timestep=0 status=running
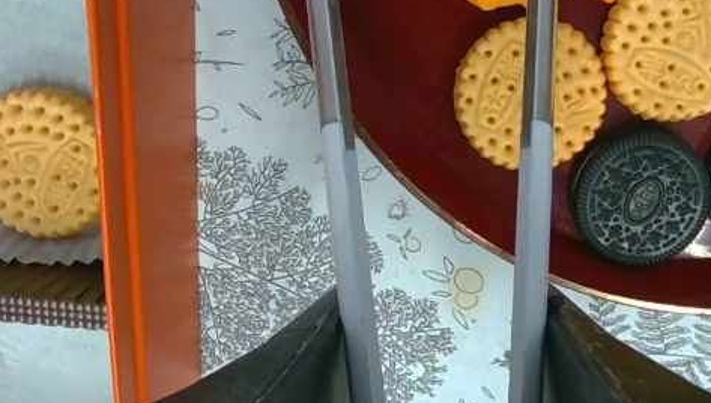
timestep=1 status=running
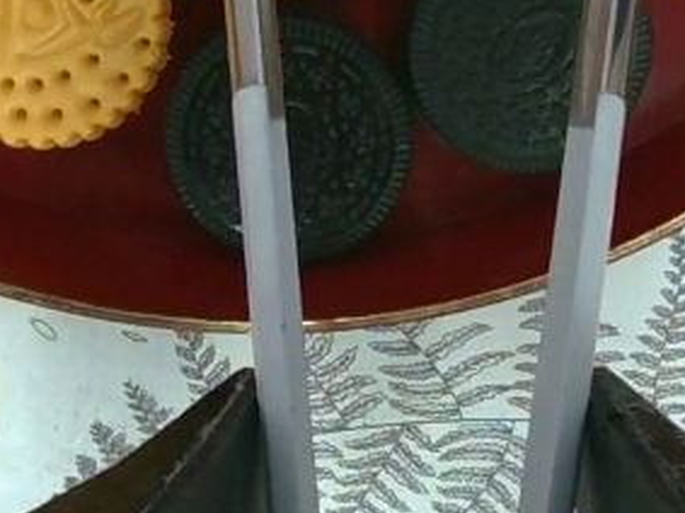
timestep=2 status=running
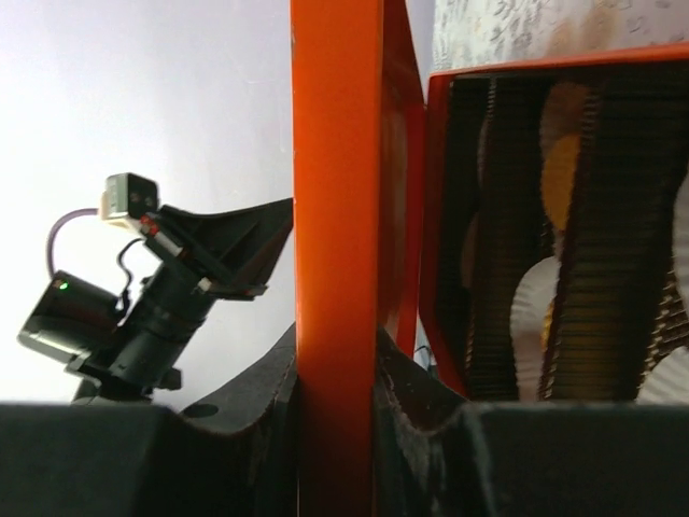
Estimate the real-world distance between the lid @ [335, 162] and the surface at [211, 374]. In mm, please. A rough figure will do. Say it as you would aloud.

eight hundred one millimetres

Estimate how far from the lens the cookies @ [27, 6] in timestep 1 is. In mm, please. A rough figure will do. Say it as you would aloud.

one hundred eighty-seven millimetres

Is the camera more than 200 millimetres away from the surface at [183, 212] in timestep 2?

yes

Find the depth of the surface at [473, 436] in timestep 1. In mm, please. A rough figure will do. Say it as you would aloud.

two hundred twenty-eight millimetres

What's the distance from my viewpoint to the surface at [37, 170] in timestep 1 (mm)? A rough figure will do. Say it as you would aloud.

two hundred three millimetres

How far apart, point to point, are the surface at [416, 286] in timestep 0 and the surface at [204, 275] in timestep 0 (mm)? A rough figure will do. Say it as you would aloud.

seventy-eight millimetres

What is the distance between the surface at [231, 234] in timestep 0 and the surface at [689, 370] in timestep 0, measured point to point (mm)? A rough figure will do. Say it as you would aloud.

one hundred eighty millimetres

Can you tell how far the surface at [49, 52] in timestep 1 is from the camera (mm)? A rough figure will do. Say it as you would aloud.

one hundred eighty-nine millimetres

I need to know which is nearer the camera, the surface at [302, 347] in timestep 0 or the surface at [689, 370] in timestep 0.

the surface at [302, 347] in timestep 0

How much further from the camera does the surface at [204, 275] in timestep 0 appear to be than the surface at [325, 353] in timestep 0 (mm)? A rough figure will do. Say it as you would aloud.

one hundred forty-two millimetres

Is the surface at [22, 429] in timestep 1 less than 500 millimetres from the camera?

yes

